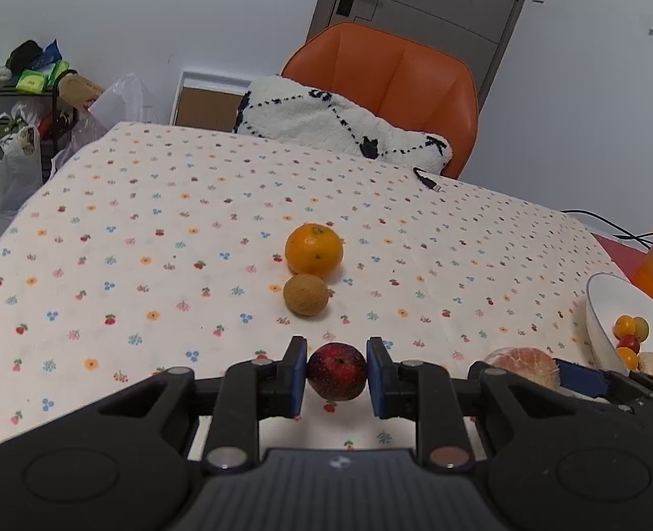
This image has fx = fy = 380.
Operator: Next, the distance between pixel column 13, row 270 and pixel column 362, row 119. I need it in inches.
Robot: 27.4 inches
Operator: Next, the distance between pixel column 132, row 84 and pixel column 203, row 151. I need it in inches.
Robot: 44.1 inches
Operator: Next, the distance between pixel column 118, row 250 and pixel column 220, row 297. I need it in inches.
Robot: 3.1 inches
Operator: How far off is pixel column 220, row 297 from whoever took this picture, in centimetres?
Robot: 21.6 centimetres
